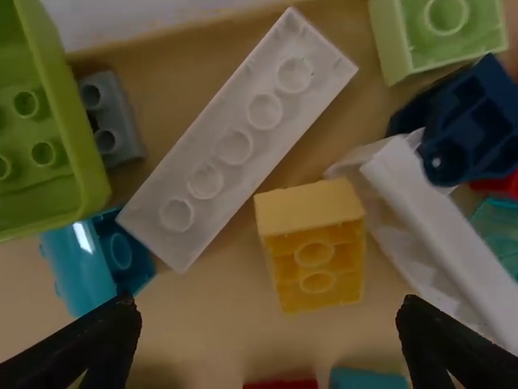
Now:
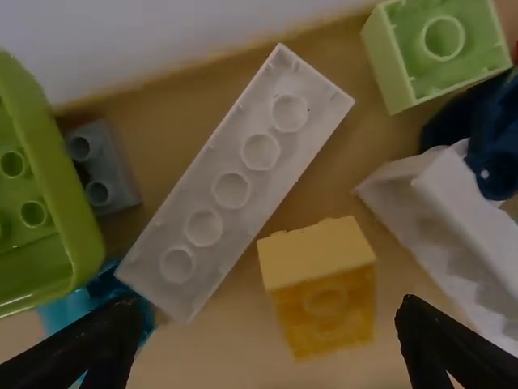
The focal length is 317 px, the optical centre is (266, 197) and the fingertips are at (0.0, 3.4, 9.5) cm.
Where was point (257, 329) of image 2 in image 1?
[249, 284]
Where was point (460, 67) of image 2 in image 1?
[459, 43]
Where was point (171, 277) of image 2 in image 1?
[170, 226]
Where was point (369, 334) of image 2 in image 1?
[356, 294]
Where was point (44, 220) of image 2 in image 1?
[52, 160]
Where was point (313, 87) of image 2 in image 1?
[318, 53]
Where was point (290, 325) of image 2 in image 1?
[281, 275]
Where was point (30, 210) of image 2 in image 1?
[39, 151]
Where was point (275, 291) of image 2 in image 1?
[270, 238]
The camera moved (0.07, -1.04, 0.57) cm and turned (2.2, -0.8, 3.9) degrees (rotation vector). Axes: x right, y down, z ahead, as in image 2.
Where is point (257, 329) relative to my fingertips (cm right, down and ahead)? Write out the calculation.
Match in image 1: (249, 284)
Lens distortion: small
Without the rotation = (249, 284) rotated by (-2.2, 0.8, -3.9) degrees = (260, 298)
Disparity in y = 298 - 329 = -31 px
Pixels from centre = 298 - 197 = 101 px
Depth = (focal length · move down - pixels from centre · move ahead) / disparity = (317 · (-1.04) - 101 · 0.57) / (-31) = (-329.68 - 57.57) / (-31) = -387.25 / (-31) = 12.5 cm
Right of the camera = (x - centre x) · depth / focal length = (257 - 266) · 12.5 / 317 = -0.4 cm
Down from the camera = (y - centre y) · depth / focal length = (329 - 197) · 12.5 / 317 = 5.2 cm
Offset = (right, down, depth) - fingertips = (-0.4, 5.2, 12.5) - (0.0, 3.4, 9.5) = (-0.4, 1.8, 3.0) cm
Would the fingertips close on that exact spot? no
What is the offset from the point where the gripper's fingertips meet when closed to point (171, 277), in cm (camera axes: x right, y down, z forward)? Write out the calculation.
Match in image 1: (170, 226)
Lens distortion: small
Without the rotation = (170, 226) rotated by (-2.2, 0.8, -3.9) degrees = (177, 244)
Disparity in y = 244 - 277 = -33 px
Pixels from centre = 244 - 197 = 47 px
Depth = (focal length · move down - pixels from centre · move ahead) / disparity = (317 · (-1.04) - 47 · 0.57) / (-33) = (-329.68 - 26.79) / (-33) = -356.47 / (-33) = 10.8 cm
Right of the camera = (x - centre x) · depth / focal length = (171 - 266) · 10.8 / 317 = -3.2 cm
Down from the camera = (y - centre y) · depth / focal length = (277 - 197) · 10.8 / 317 = 2.7 cm
Offset = (right, down, depth) - fingertips = (-3.2, 2.7, 10.8) - (0.0, 3.4, 9.5) = (-3.2, -0.7, 1.3) cm
Would the fingertips close on that exact spot? maybe
